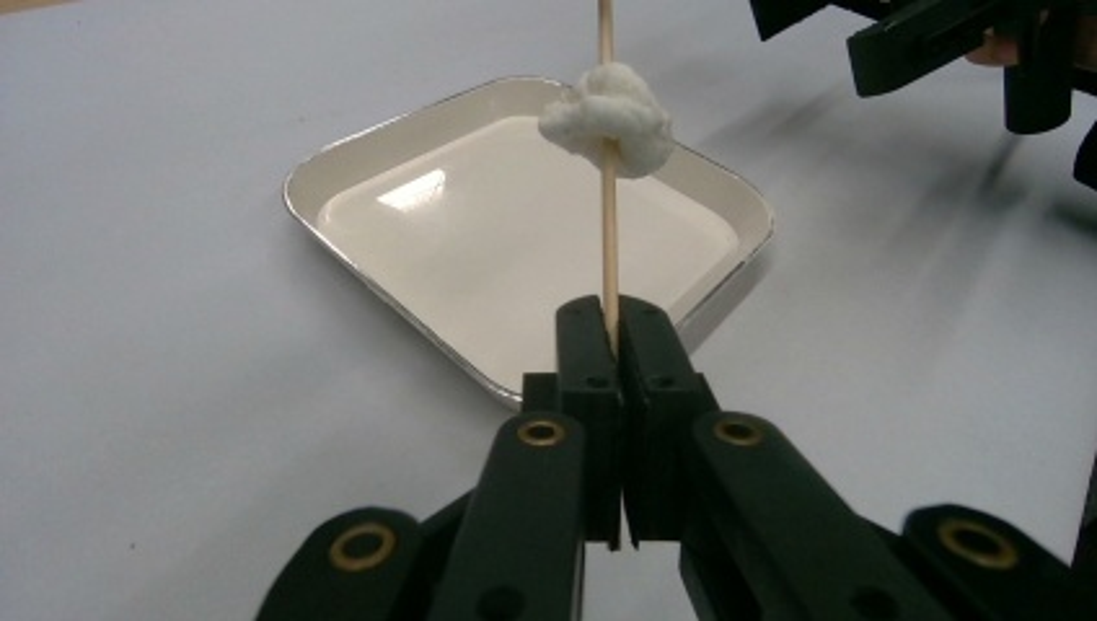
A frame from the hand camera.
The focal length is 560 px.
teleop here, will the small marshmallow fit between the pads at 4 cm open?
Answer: yes
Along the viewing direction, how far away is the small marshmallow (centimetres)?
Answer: 11.9 cm
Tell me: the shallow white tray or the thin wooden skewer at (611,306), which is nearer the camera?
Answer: the thin wooden skewer
